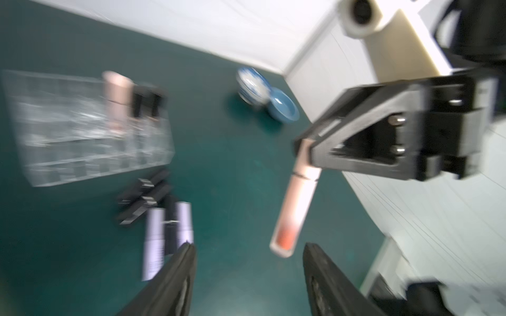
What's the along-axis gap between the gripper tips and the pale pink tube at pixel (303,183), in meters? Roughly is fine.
approximately 0.05 meters
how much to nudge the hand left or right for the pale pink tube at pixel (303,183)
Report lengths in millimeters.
right by 40 millimeters
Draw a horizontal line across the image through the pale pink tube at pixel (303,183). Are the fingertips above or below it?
below
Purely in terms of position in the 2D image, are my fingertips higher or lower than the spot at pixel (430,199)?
lower
